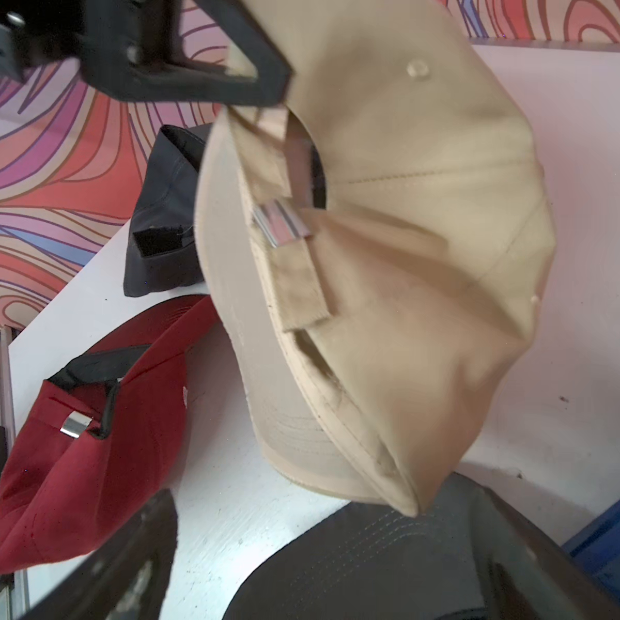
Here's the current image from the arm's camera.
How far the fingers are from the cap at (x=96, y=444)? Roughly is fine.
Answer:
166mm.
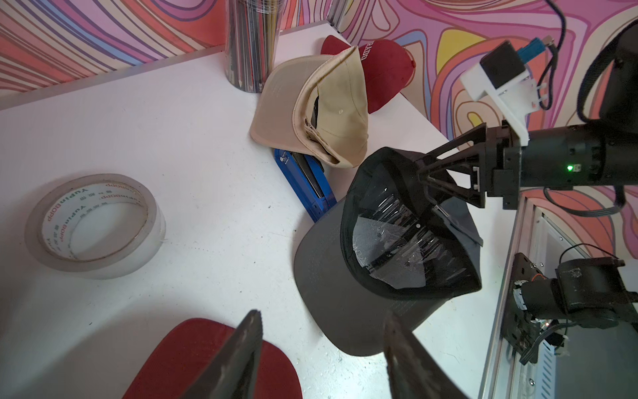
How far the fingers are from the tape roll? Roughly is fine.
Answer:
293mm.
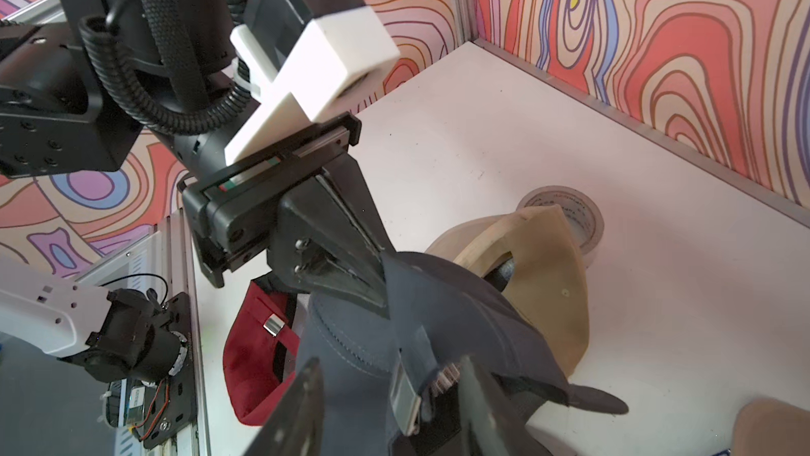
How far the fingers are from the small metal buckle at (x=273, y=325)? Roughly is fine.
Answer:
389mm.
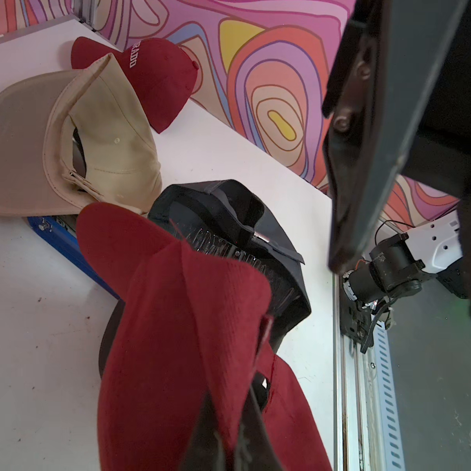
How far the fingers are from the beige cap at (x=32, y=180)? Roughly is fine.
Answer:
326mm.
